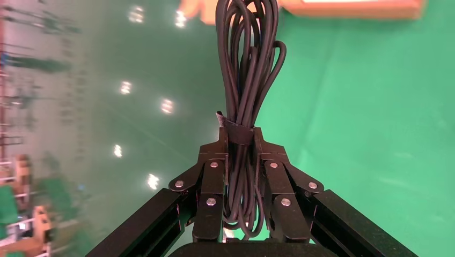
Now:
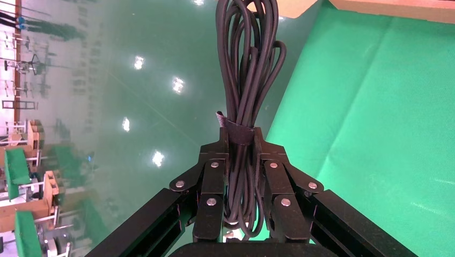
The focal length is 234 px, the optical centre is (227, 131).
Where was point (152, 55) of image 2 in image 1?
[137, 79]
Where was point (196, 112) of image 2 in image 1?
[186, 130]
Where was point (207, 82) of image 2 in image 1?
[193, 99]
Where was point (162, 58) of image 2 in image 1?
[148, 81]
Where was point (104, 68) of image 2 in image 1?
[91, 96]
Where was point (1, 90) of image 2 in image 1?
out of view
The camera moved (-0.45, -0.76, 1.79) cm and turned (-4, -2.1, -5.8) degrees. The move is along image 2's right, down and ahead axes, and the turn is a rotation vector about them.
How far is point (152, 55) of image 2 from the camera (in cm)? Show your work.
In image 1: (137, 79)
Lens distortion: small
Corrected for the turn = (137, 79) rotated by (4, 2.1, 5.8) degrees = (152, 54)
Parallax in y = 54 − 55 = -1 px, too small to triangulate
Depth ≈ 68.2 cm
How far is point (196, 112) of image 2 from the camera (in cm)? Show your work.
In image 1: (186, 130)
Lens distortion: small
Corrected for the turn = (186, 130) rotated by (4, 2.1, 5.8) degrees = (196, 110)
Parallax in y = 110 − 112 = -2 px, too small to triangulate
Depth ≈ 57.2 cm
